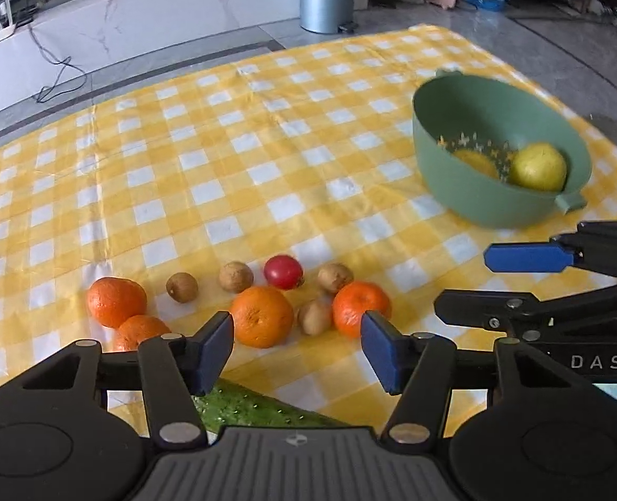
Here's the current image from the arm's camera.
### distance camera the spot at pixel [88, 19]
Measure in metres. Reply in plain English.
It's roughly 1.21 m from the lens.

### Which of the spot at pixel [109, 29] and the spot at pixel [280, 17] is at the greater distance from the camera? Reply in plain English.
The farther one is the spot at pixel [280, 17].

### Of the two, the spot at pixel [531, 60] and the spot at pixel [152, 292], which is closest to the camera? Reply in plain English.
The spot at pixel [152, 292] is closer.

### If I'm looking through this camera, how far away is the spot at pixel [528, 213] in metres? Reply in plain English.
I'd estimate 0.30 m.

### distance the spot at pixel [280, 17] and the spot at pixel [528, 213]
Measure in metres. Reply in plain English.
It's about 1.74 m.

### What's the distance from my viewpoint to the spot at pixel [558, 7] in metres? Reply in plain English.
Approximately 2.36 m.

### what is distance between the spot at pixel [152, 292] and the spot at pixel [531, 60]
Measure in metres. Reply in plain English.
I get 2.02 m.

